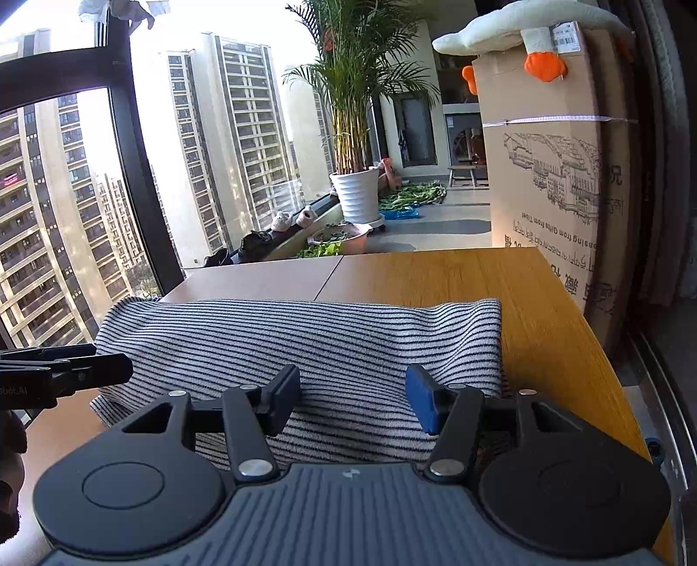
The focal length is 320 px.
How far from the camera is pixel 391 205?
2.642m

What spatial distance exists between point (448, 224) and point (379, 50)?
4.183 ft

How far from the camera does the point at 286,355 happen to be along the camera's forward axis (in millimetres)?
159

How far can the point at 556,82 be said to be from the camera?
0.444m

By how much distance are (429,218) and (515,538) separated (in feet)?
8.003

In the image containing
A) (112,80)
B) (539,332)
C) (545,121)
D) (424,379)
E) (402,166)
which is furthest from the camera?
(402,166)

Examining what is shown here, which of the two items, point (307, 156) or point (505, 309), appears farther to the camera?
point (307, 156)

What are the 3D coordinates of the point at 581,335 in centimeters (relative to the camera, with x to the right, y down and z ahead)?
(18.8, 3.2, 21.8)

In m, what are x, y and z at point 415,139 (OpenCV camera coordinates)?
(0.771, -1.902, 3.568)

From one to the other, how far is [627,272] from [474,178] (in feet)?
9.917

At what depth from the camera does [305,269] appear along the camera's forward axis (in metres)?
0.435

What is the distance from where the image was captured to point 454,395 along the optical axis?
0.308 feet

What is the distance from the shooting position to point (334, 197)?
2368mm

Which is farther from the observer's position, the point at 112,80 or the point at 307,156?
the point at 307,156

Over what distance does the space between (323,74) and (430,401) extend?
2.259 meters

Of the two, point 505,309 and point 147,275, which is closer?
point 505,309

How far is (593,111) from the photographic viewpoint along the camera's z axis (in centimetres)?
40.2

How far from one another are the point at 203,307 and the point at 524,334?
249mm

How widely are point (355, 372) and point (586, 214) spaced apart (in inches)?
24.72

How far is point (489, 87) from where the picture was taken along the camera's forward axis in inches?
28.33

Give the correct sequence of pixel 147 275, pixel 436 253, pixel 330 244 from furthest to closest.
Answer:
pixel 330 244 > pixel 147 275 > pixel 436 253

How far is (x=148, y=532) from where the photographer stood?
0.033 m

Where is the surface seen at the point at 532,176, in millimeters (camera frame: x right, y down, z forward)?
(442, -294, 669)
